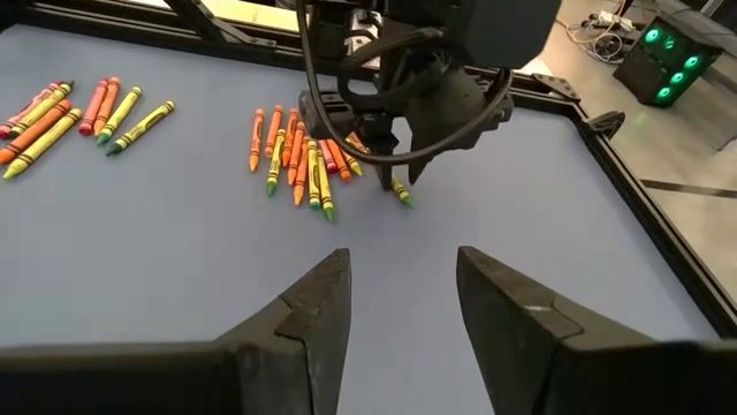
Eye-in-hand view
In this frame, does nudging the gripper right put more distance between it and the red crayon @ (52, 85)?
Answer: Yes.
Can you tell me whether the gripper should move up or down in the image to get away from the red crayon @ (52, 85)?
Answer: Down.
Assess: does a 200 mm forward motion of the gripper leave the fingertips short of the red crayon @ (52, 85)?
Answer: Yes.
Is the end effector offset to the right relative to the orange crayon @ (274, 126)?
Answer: Yes.
